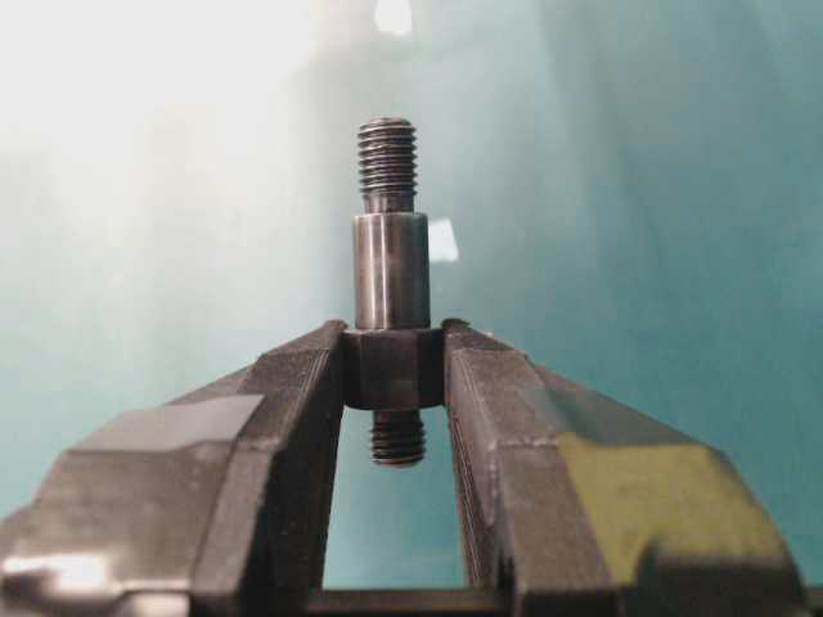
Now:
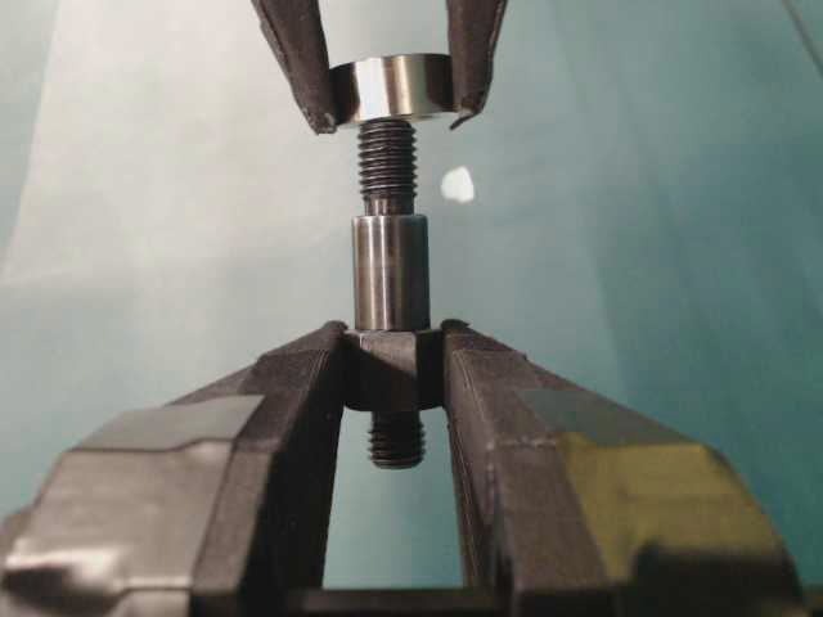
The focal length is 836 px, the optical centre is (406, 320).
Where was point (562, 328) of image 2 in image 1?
[504, 178]
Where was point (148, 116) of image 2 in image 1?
out of view
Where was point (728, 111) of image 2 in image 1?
out of view
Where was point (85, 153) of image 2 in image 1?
out of view
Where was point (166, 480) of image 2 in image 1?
on the gripper
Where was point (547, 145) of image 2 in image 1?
out of view
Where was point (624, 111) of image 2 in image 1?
out of view
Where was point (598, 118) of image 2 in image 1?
out of view
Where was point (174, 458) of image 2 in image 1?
on the gripper
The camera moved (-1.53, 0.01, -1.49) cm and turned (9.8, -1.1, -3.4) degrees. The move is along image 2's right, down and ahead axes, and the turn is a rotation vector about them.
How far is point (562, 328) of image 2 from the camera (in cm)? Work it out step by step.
Match in image 1: (504, 178)
Lens distortion: small
Without the rotation = (504, 178) rotated by (-9.8, 1.1, 3.4) degrees = (523, 329)
Disparity in x = 523 - 562 = -39 px
Pixels from centre = 523 - 406 = 117 px
Depth = (focal length * move right - pixels from centre * move ahead) / disparity = (836 * (-1.53) - 117 * (-1.49)) / (-39) = (-1279.08 - (-174.33)) / (-39) = -1104.75 / (-39) = 28.3 cm
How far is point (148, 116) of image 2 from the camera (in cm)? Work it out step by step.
Match in image 1: out of view, so can't triangulate
Depth by eye ≈ 37.5 cm
